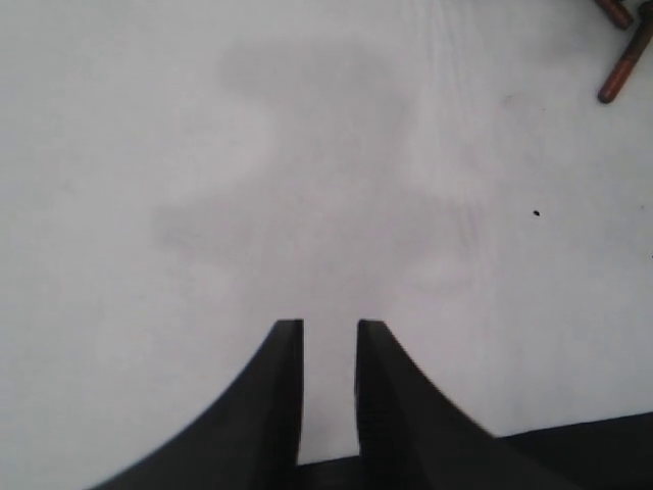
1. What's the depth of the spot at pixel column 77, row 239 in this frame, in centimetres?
Close to 27.7 centimetres.
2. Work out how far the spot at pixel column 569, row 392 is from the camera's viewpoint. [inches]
Somewhere near 11.4 inches.
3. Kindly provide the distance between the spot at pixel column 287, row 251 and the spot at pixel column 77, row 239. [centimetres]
Roughly 11.4 centimetres in a straight line.
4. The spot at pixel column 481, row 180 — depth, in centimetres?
It's roughly 31.4 centimetres from the lens.
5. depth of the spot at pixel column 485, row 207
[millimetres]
Roughly 310 millimetres.
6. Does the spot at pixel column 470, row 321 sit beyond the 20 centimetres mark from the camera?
Yes.
